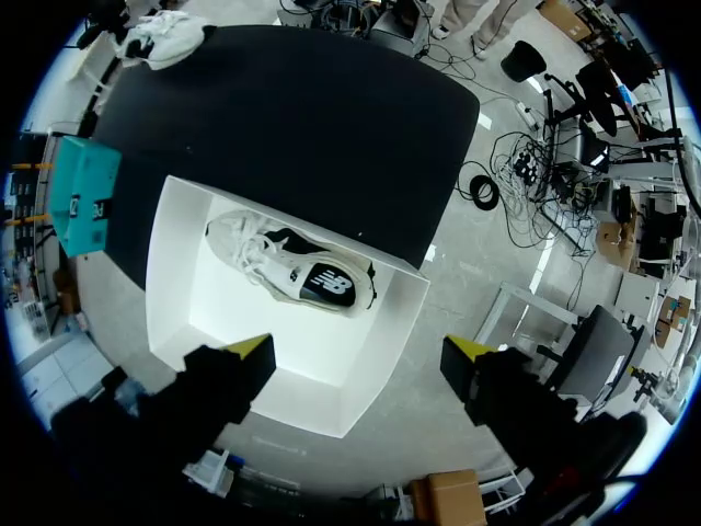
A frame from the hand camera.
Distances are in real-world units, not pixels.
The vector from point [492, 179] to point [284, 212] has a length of 125.0cm.
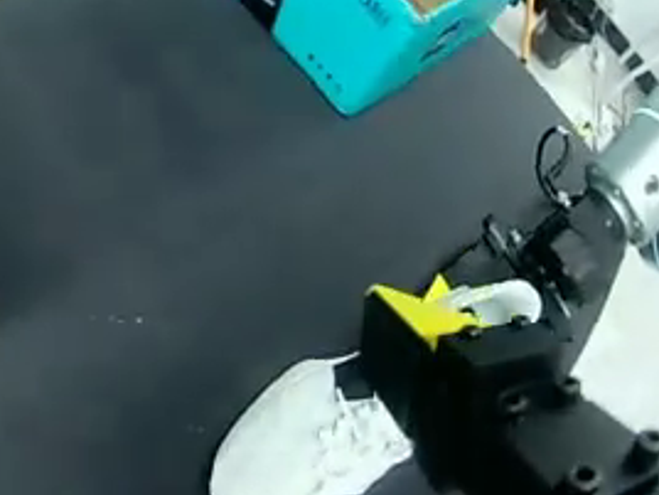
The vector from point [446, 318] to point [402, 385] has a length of 1.6cm.
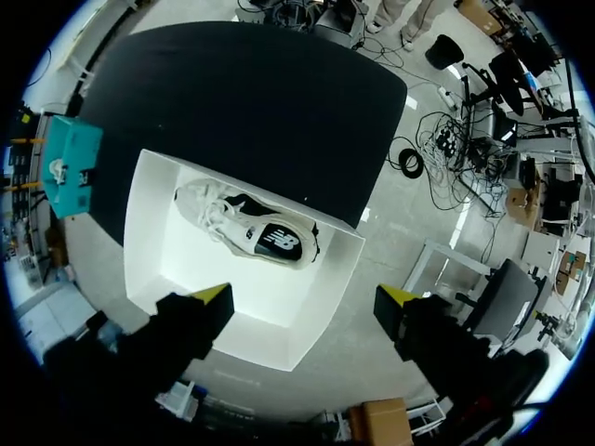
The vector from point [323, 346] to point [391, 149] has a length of 158.7cm.
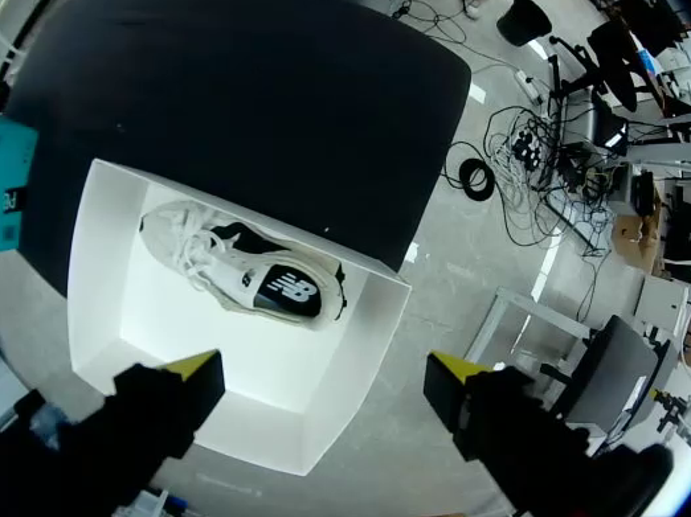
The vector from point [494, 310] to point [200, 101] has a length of 148.9cm.
